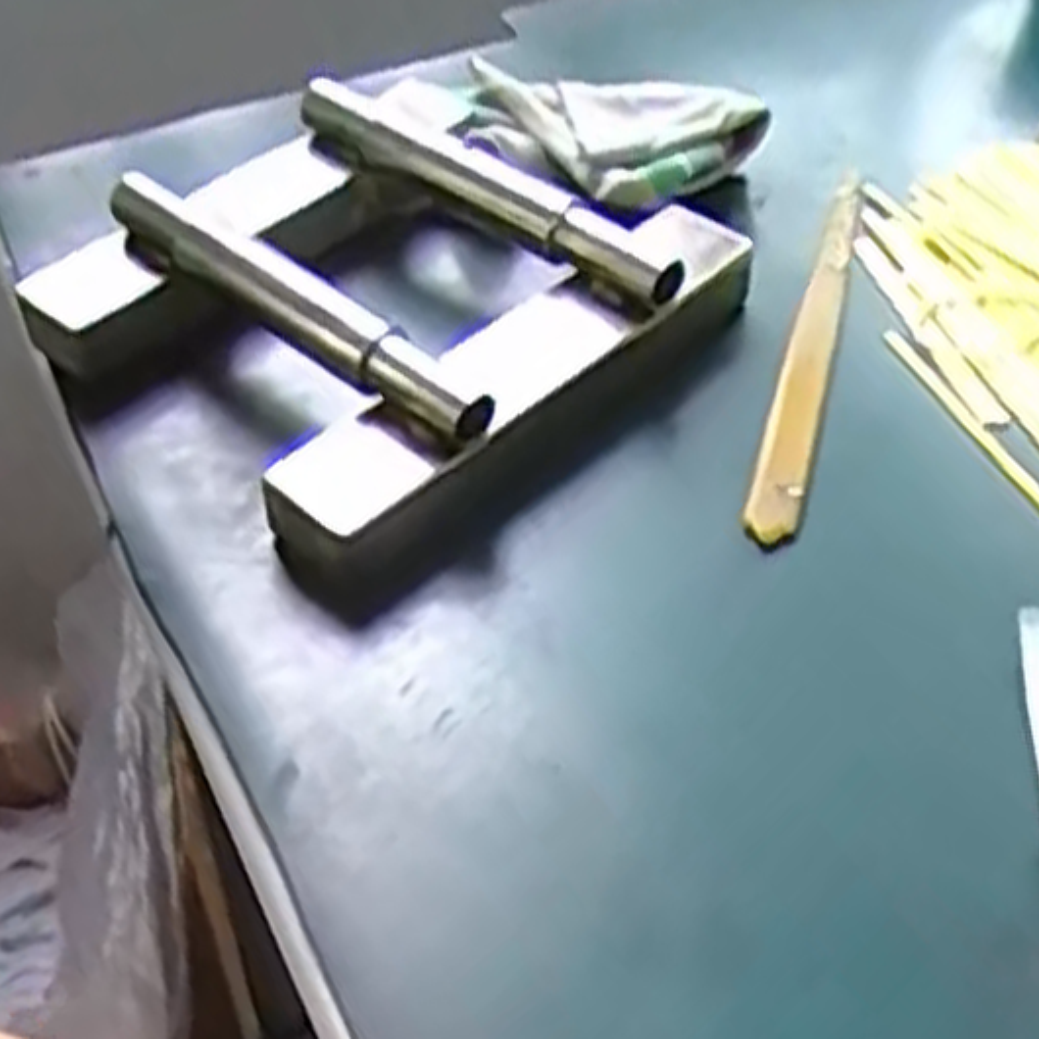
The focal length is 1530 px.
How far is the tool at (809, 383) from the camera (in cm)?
54.9
